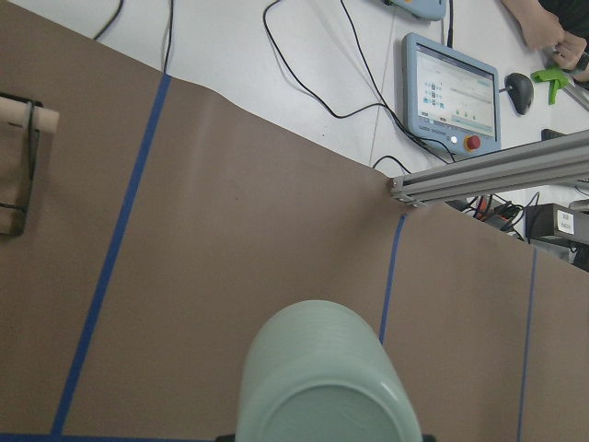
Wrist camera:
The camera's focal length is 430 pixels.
Next: the spot at column 103, row 401 or the spot at column 344, row 180, which is closer to the camera?

spot at column 103, row 401

How far does the green cup @ column 317, row 378 lie from the point of view of this shot, in centimetres? Number only.

13.9

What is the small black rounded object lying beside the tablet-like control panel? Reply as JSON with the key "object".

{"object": "computer mouse"}

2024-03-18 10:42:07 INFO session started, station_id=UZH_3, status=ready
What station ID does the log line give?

The station ID is UZH_3.

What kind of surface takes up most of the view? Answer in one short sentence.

Most of the view is a flat brown work surface.

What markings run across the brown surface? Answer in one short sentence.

Straight blue lines that look like tape run across it.

Range to the blue-taped brown table @ column 230, row 211, in centimetres? Number only.

51.9

